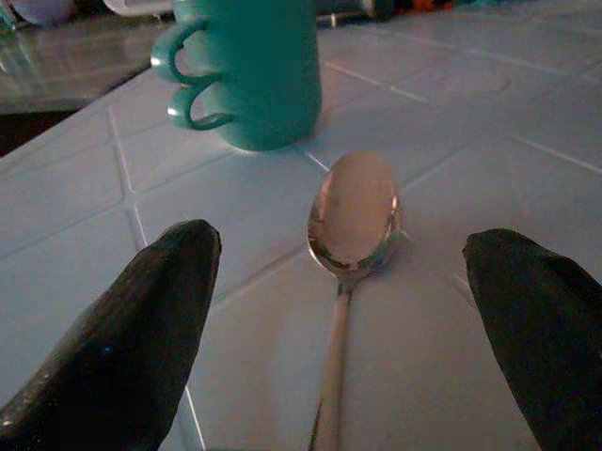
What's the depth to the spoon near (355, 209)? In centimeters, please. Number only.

16.1

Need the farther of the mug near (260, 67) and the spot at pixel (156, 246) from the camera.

mug near (260, 67)

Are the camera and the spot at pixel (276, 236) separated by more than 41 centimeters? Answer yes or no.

No.

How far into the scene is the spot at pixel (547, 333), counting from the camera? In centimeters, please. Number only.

6.9

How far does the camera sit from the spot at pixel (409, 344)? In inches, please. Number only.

4.9

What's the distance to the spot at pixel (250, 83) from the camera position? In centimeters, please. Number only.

20.8

